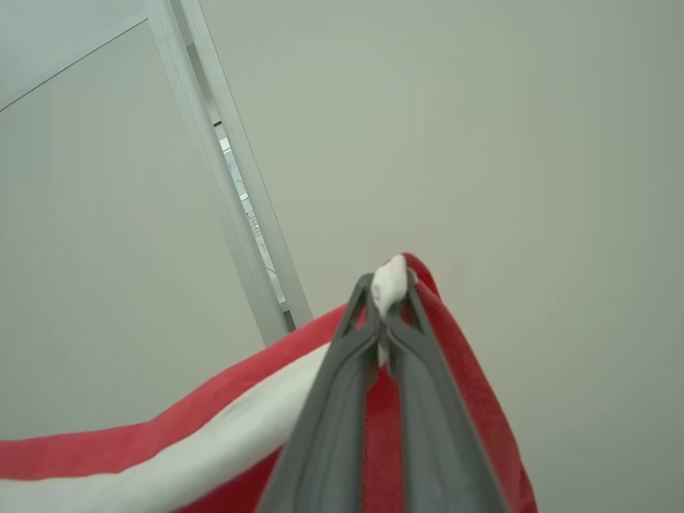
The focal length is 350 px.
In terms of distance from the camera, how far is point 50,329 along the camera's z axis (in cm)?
58.2

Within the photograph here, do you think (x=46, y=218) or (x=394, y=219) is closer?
(x=394, y=219)

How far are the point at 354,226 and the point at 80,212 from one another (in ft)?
1.429

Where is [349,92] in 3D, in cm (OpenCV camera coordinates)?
(1.1, -22.8, 48.5)

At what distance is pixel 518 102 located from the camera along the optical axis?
437 millimetres

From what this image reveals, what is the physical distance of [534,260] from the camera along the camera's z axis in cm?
44.8

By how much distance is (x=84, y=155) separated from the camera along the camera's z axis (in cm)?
57.4

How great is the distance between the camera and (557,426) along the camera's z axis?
0.437 m

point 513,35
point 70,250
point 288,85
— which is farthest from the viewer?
point 70,250

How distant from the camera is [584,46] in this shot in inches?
16.34

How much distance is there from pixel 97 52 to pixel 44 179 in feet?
0.721

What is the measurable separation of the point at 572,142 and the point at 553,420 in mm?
365

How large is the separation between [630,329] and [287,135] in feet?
1.737

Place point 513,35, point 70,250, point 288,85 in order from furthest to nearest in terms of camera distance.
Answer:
point 70,250 > point 288,85 > point 513,35

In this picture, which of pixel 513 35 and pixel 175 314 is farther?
pixel 175 314

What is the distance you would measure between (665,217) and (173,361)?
71.7 centimetres

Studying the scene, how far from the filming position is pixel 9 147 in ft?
1.988

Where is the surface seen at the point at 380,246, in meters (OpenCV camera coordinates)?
(0.054, -0.015, 0.487)

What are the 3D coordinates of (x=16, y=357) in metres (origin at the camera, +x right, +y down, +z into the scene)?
(-0.537, 0.167, 0.601)

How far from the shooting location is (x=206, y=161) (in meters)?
0.518

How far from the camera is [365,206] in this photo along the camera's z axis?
19.20 inches

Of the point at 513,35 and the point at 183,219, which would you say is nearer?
the point at 513,35

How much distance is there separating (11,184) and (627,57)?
0.942 meters
